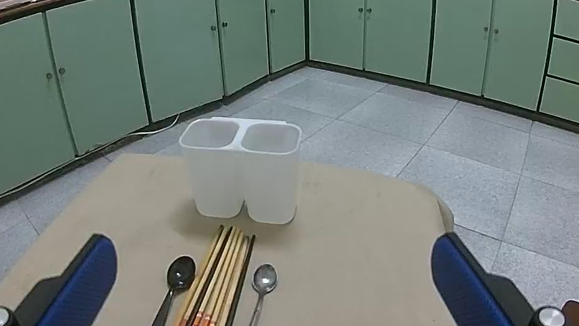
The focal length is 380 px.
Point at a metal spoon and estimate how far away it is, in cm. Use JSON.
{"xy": [264, 279], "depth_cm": 41.9}
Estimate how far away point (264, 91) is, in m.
2.40
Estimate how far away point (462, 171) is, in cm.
148.0
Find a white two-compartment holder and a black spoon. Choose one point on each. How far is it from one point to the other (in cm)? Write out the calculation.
White two-compartment holder: pixel (240, 161), depth ≈ 46.6 cm
Black spoon: pixel (181, 270), depth ≈ 42.6 cm
Difference across the image ≈ 14.7 cm
Depth difference = 46.6 - 42.6 = 4.0 cm
Total distance = sqrt(difference across the image^2 + depth difference^2) = sqrt(14.7^2 + 4.0^2) = 15.2 cm
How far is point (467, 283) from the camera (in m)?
0.09
